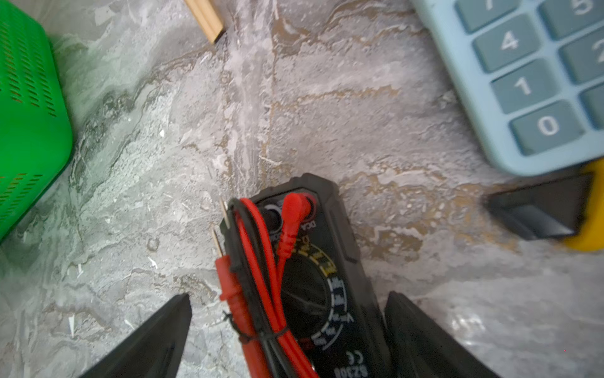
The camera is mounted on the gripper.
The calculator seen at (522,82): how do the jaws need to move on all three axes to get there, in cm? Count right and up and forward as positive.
9.4, 8.5, 3.2
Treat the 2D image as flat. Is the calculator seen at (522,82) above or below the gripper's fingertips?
above
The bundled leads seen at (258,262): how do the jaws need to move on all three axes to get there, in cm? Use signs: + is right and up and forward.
-1.4, 2.2, 0.3
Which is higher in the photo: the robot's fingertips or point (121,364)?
the robot's fingertips
